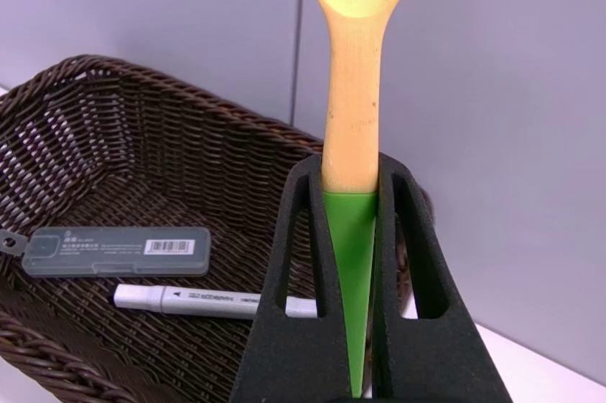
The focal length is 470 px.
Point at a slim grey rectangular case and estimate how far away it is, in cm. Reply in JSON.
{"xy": [116, 251], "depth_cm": 32.5}
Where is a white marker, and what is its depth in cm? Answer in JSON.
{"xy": [199, 302], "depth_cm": 31.1}
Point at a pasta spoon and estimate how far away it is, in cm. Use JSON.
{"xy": [352, 111], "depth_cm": 9.9}
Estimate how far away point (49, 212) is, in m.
0.355
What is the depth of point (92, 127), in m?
0.373
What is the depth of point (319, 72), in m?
0.279
